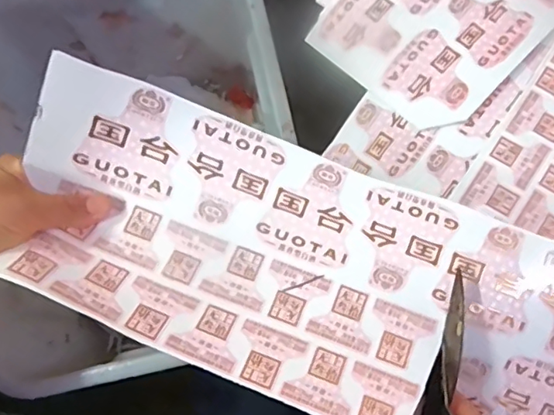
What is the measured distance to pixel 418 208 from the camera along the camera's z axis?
398 mm

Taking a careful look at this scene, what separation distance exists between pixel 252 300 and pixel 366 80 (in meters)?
0.252

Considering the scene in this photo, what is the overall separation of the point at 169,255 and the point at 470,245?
22.1 cm

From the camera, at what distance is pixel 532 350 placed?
1.221 ft

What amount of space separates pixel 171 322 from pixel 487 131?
1.057 ft

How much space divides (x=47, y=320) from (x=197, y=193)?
1.747 feet

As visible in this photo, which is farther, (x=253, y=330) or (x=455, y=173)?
(x=455, y=173)

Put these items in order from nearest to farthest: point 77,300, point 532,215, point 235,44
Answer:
1. point 77,300
2. point 532,215
3. point 235,44

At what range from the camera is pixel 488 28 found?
50.3 cm

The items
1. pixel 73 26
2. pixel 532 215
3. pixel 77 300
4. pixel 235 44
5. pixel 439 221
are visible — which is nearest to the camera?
pixel 77 300

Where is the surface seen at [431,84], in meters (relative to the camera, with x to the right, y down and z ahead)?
(0.144, -0.112, 0.499)

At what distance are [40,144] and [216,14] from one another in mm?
642

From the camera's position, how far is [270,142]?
0.413 meters

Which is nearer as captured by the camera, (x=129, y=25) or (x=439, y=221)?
(x=439, y=221)

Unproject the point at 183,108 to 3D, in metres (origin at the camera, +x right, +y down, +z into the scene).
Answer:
(-0.066, -0.070, 0.401)

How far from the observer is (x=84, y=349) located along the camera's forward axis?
35.21 inches

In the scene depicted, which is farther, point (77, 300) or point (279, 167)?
point (279, 167)

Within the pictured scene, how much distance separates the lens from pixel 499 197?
463 mm

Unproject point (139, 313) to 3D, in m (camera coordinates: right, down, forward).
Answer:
(-0.091, 0.071, 0.360)

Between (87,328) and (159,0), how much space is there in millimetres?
540

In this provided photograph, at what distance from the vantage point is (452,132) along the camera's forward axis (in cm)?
48.6

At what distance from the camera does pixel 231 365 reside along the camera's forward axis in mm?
347

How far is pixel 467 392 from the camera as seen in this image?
38.3 cm
